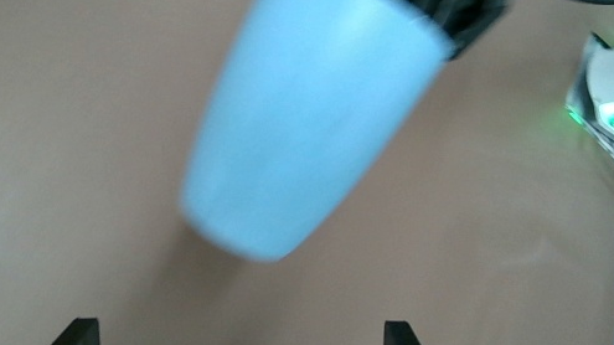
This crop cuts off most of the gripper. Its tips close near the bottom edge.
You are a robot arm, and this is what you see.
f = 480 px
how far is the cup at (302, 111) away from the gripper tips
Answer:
approximately 98 mm
